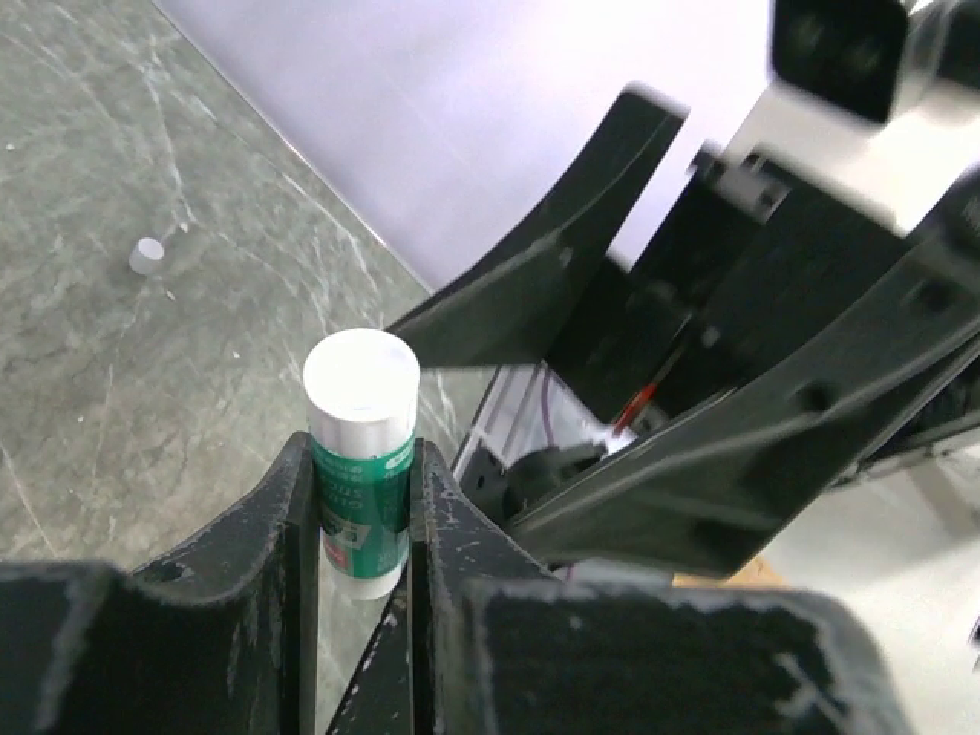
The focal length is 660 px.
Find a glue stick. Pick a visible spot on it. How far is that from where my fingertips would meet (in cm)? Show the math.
Where the fingertips would meet: pixel (373, 449), depth ≈ 14.9 cm
Glue stick: pixel (360, 366), depth ≈ 10.8 cm
Ahead = object depth − fingertip depth = 10.8 − 14.9 = -4.1 cm
Right of the fingertips ≈ 0.0 cm
Down from the fingertips ≈ -1.8 cm
Total distance = √(ahead² + right² + down²) = √((-4.1)² + 0.0² + (-1.8)²) = 4.5 cm
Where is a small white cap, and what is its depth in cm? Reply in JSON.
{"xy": [147, 253], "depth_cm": 48.6}
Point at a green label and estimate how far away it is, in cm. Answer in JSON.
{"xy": [363, 486], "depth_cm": 11.7}
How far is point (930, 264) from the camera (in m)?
0.147
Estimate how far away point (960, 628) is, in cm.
101.3
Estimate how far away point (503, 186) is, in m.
0.700
